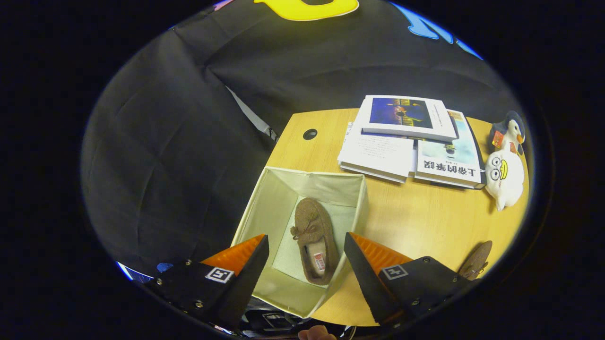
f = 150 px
Input: What's the length of the vector from the point at (299, 76) to the open cream fabric storage box at (264, 203)? [mm] Roughly is fine. Number only.
Output: 547
Input: Where along the depth axis is the point at (190, 183), counting from the camera? [mm] Roughly is fine. Number only.
Output: 577
Input: What's the depth of the wooden table at (425, 217) in this frame? [mm] Roughly is fine. Number only.
Output: 260
Input: Does the open cream fabric storage box at (264, 203) sit beyond the 200mm mark from the camera? (Y/N)
Output: Y.
Input: What's the depth of the point at (375, 160) in this frame? [mm] Roughly is fine. Number only.
Output: 311
Input: What is the depth value of the point at (298, 191)? [mm] Roughly is fine. Number only.
Output: 367
Input: Which one is farther, camera-wise: the point at (319, 192) or the point at (299, 76)?
Output: point at (299, 76)
Input: Range to the point at (430, 112)? [mm] Roughly is fine. Number only.
Output: 261
